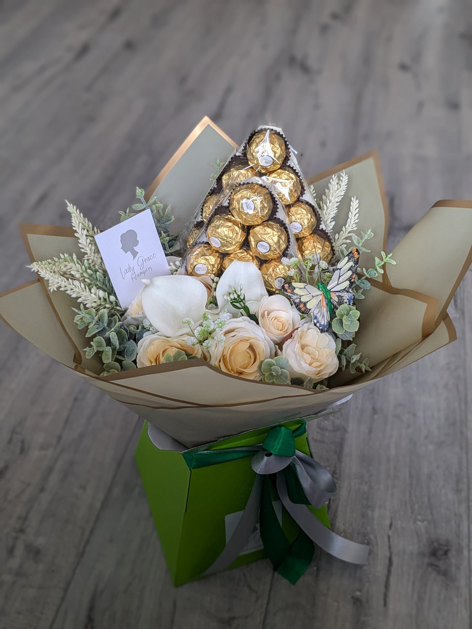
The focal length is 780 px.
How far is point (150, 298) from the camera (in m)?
0.68
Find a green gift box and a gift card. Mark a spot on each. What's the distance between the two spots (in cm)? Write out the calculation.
Green gift box: pixel (206, 501), depth ≈ 78.5 cm
Gift card: pixel (131, 255), depth ≈ 71.8 cm
Gap across the image ≈ 25.1 cm
Depth gap = 78.5 - 71.8 = 6.7 cm
Total distance = √(gap across the image² + depth gap²) = √(25.1² + 6.7²) = 26.0 cm
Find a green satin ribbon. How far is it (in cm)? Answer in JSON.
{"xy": [268, 519], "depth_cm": 81.2}
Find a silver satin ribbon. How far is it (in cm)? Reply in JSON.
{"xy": [299, 512], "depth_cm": 82.5}
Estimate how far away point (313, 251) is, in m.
0.72
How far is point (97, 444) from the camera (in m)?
0.98
